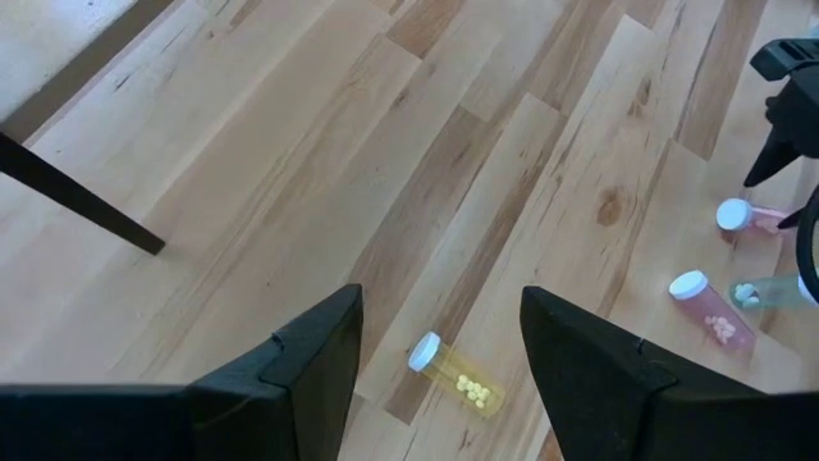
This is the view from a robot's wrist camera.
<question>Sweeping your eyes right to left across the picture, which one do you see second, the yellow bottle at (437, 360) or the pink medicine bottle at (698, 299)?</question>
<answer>The yellow bottle</answer>
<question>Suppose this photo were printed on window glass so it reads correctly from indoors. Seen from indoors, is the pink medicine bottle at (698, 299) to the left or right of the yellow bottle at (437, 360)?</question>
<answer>Right</answer>
